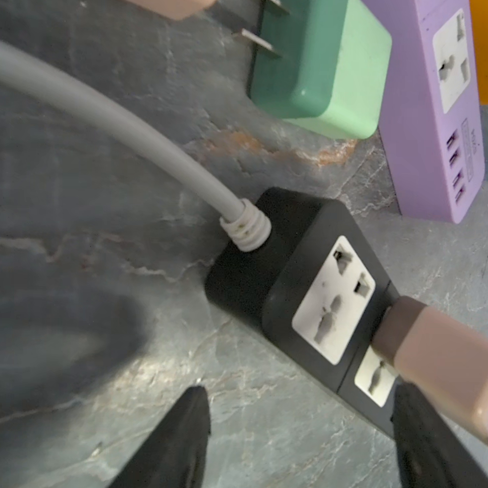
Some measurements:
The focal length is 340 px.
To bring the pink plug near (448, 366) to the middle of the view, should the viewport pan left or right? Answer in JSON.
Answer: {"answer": "right"}
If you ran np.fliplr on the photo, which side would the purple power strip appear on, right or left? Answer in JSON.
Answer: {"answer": "left"}
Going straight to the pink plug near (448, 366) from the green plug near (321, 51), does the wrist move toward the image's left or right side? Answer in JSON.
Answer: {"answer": "right"}
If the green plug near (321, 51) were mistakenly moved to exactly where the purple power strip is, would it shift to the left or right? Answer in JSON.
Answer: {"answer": "right"}
